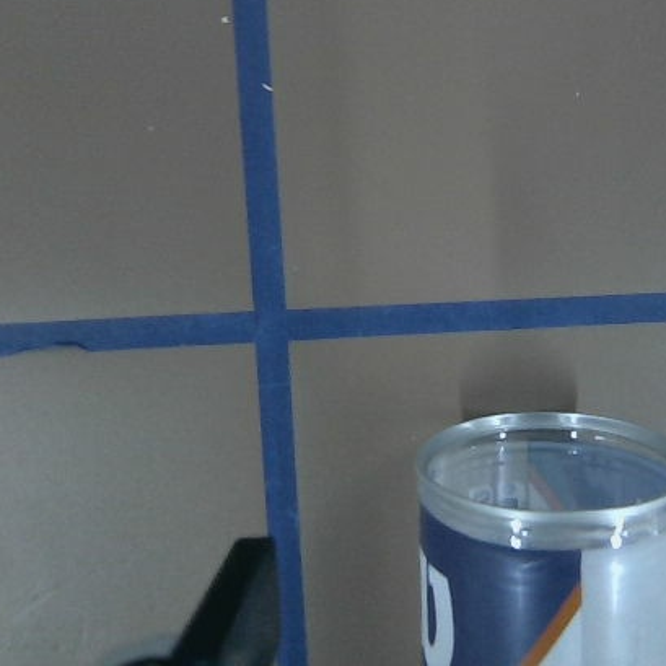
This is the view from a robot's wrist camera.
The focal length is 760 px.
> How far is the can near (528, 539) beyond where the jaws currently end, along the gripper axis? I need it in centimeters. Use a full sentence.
Along the tool axis, the can near (528, 539) sits beyond the tool tip by 1.9 cm.
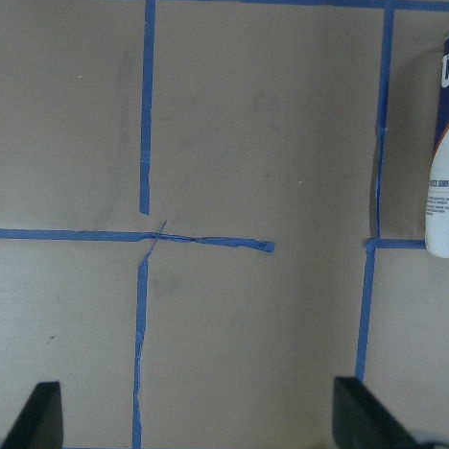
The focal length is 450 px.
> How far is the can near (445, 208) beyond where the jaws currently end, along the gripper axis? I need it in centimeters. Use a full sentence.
Along the tool axis, the can near (445, 208) sits beyond the tool tip by 25.9 cm.
